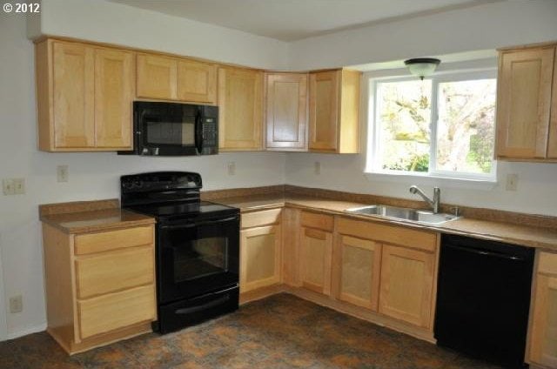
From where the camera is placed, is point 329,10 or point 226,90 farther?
point 226,90

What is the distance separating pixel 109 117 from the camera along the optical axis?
307 cm

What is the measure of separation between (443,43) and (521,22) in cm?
51

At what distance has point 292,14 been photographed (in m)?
3.25

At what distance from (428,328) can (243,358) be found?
131 centimetres

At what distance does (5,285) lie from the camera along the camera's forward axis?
3012 millimetres

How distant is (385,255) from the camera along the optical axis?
3.26m

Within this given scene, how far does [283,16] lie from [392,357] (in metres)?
2.56

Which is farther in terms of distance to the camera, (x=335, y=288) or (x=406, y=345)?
(x=335, y=288)

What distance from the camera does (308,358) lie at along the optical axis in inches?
113

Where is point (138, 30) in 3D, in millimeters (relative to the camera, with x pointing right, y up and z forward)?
(-1003, 1103, 3139)

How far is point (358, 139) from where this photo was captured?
4066mm

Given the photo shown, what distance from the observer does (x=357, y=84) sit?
13.1 ft

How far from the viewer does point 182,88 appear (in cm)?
344

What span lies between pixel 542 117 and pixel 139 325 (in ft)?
9.95

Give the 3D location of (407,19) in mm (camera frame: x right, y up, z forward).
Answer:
(979, 1250, 3312)

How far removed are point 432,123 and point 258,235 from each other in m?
1.76

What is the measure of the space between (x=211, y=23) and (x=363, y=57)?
4.20 ft

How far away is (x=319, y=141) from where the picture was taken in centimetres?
401

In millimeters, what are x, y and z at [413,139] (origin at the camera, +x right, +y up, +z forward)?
(1190, 394, 3844)

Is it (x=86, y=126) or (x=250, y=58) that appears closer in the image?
(x=86, y=126)
